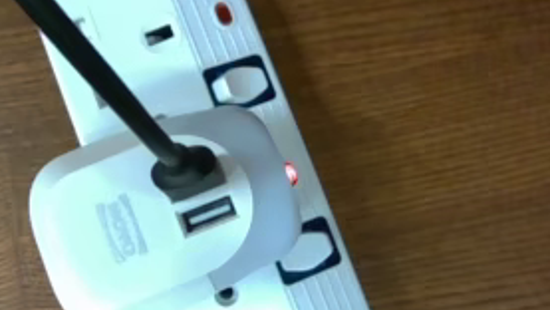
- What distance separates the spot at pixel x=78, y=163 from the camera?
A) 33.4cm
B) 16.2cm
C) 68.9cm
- B
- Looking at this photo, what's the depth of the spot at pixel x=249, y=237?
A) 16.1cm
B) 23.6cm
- A
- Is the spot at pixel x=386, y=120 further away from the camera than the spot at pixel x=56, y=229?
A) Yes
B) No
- A
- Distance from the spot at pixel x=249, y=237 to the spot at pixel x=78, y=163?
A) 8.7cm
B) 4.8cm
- B
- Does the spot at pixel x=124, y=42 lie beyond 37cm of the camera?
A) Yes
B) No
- B
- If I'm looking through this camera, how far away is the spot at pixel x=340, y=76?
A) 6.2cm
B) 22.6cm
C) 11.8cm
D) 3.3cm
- B
